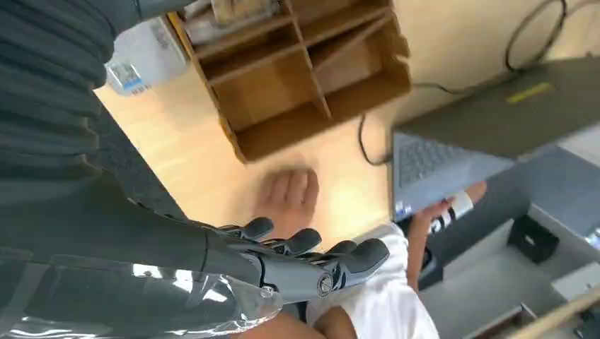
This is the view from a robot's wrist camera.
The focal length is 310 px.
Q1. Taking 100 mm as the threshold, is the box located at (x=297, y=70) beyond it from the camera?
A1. Yes

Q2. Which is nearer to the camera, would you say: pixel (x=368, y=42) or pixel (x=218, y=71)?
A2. Pixel (x=218, y=71)

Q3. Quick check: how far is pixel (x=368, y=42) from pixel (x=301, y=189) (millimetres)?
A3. ~226 mm

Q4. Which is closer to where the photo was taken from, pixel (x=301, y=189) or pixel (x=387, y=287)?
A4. Pixel (x=301, y=189)

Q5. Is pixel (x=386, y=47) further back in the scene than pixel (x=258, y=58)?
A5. Yes

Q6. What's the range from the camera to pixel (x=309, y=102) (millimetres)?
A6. ~375 mm

